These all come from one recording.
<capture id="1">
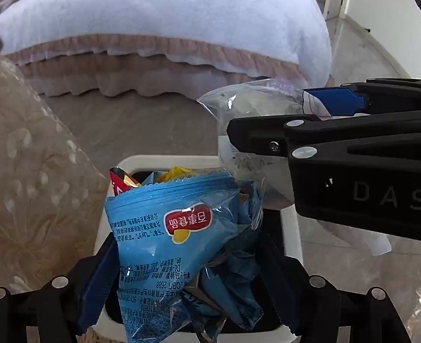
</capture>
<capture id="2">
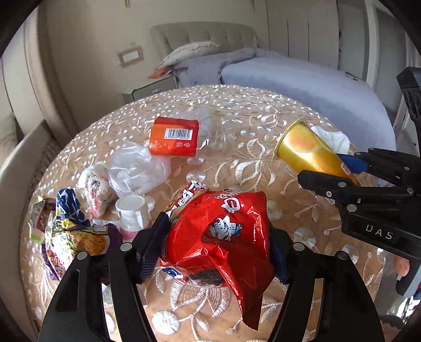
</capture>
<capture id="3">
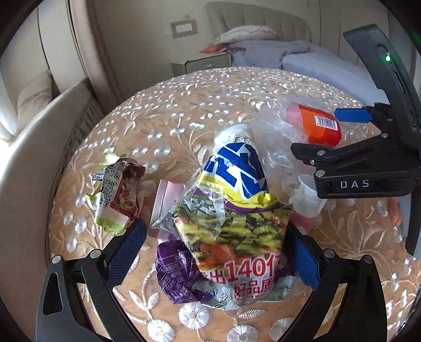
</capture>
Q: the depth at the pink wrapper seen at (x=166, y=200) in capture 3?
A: 12.8 centimeters
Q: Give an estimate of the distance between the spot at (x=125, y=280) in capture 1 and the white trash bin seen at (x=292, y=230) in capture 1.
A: 18.1 centimeters
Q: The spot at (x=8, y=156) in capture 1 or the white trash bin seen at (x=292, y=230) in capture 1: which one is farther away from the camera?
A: the white trash bin seen at (x=292, y=230) in capture 1
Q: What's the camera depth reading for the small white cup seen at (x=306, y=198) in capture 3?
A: 10.5 centimeters
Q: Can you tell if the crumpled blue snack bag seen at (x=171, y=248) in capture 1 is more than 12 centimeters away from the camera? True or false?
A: false
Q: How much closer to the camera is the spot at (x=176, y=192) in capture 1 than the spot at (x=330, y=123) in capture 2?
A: 17.3 centimeters
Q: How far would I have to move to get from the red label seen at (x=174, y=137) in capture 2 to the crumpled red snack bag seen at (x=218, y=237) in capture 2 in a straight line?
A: 12.8 centimeters
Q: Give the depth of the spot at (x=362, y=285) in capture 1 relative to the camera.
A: 44.3 centimeters
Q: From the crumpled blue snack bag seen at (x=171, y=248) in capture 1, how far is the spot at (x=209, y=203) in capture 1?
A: 2.4 centimeters
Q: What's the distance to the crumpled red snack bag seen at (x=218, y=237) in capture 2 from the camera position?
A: 7.8 centimeters
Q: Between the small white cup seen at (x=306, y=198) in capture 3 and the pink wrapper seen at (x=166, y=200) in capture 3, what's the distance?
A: 11.0 centimeters
